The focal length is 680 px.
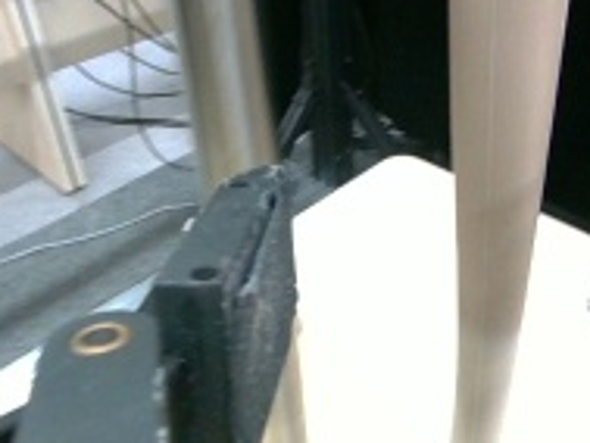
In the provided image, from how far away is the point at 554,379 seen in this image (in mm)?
465

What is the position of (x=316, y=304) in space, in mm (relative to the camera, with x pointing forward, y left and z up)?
(540, -19, -64)

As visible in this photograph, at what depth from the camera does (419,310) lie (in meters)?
0.53

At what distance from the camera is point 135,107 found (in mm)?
2026

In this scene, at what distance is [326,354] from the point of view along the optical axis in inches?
19.68

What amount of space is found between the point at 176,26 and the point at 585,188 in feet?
4.08

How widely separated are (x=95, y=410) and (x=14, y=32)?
154.8 centimetres

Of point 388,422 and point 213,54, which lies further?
point 388,422

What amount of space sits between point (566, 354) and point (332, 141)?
3.668 ft

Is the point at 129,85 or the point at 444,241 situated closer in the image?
the point at 444,241

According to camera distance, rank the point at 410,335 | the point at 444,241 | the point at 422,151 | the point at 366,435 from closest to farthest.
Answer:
the point at 366,435 < the point at 410,335 < the point at 444,241 < the point at 422,151

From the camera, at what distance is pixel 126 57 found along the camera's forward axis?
75.87 inches

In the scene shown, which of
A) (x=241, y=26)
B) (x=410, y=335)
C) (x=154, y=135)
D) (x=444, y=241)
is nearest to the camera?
(x=241, y=26)

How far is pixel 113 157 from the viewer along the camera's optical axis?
71.28 inches

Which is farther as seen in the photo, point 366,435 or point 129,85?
point 129,85

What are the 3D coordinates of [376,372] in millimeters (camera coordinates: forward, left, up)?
(483, -58, -106)

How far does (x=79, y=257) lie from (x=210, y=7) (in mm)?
1471

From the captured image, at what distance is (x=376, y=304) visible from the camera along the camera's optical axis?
53.5cm

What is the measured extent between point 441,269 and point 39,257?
1.17m

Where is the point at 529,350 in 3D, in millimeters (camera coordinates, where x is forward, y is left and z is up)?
(487, -172, -95)

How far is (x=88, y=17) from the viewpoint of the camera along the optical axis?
1551mm

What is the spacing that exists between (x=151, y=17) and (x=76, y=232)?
524 mm

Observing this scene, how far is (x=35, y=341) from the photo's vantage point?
1.35 metres
